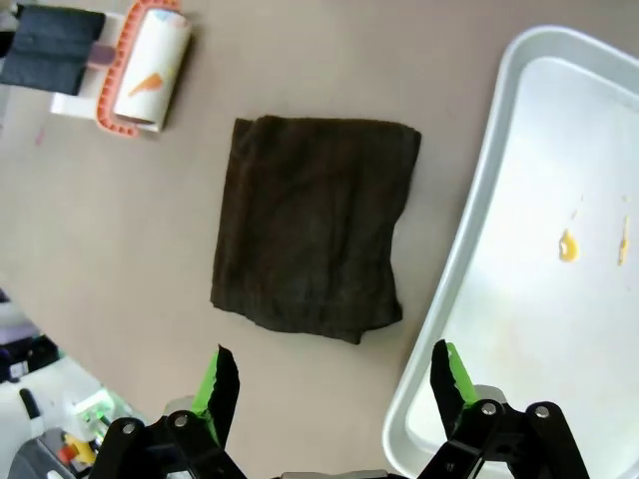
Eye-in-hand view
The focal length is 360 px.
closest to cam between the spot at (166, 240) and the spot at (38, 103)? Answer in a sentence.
Between the spot at (166, 240) and the spot at (38, 103), the one more in the foreground is the spot at (166, 240).
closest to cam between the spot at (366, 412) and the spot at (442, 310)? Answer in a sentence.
Between the spot at (366, 412) and the spot at (442, 310), the one more in the foreground is the spot at (442, 310).
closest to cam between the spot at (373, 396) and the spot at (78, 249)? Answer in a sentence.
Between the spot at (373, 396) and the spot at (78, 249), the one more in the foreground is the spot at (373, 396).
